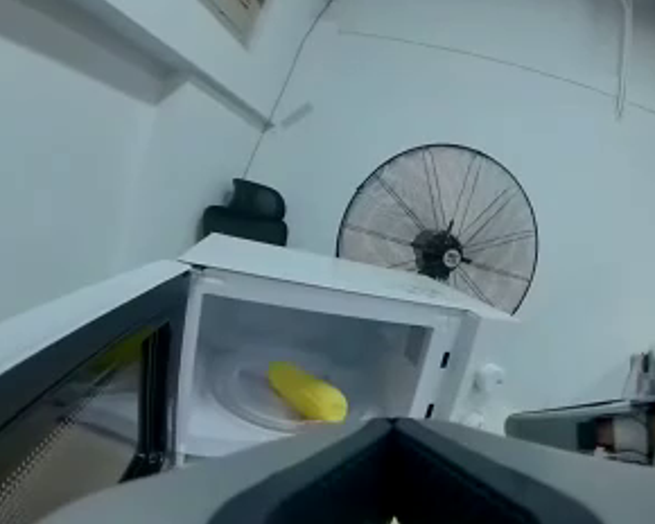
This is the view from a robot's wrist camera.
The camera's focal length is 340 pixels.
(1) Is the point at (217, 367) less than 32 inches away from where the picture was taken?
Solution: yes
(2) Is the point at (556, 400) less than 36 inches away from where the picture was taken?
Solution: no
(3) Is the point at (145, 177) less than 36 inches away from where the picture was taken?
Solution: no
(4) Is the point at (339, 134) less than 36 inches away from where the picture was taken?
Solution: no
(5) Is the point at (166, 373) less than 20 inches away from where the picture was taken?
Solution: yes
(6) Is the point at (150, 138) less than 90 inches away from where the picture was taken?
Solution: yes
